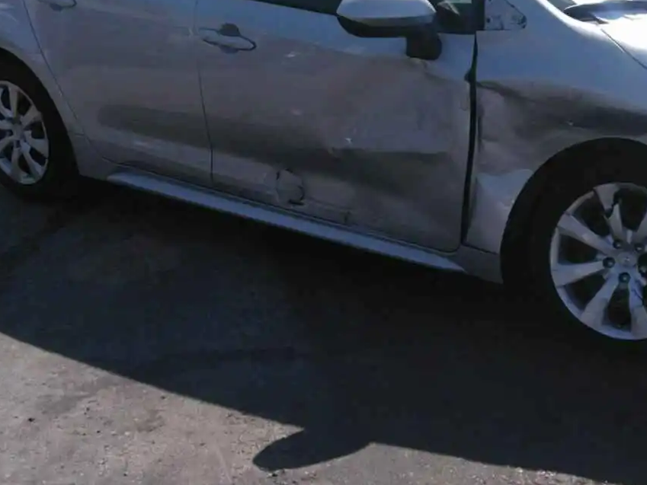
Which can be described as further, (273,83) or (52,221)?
(52,221)

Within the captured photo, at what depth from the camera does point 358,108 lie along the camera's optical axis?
14.2 feet

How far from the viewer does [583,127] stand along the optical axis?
12.4ft

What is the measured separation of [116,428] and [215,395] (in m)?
0.33

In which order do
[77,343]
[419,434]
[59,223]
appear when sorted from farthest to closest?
[59,223]
[77,343]
[419,434]

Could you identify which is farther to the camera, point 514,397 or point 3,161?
point 3,161

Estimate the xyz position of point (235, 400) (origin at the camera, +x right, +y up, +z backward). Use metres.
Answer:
(-0.27, -0.50, -4.01)

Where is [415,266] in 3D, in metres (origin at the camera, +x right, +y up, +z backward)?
(0.36, -0.10, -4.85)

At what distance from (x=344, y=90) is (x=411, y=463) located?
4.62 ft

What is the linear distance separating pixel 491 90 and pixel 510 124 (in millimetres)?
126

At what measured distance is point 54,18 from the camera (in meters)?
5.30

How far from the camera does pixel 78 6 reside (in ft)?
17.1

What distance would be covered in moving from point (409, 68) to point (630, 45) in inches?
30.6

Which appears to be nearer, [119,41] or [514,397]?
[514,397]

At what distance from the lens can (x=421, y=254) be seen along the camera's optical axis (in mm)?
4351

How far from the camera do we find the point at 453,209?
13.7 ft

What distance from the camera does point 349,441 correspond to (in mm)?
3697

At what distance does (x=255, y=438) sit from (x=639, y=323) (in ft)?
4.10

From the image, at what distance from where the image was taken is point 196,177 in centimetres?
500

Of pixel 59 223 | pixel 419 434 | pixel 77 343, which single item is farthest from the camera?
pixel 59 223

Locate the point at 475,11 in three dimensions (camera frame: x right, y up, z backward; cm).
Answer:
(50, 77, -404)

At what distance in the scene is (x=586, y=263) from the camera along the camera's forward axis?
13.0ft

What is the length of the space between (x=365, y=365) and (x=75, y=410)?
931 mm
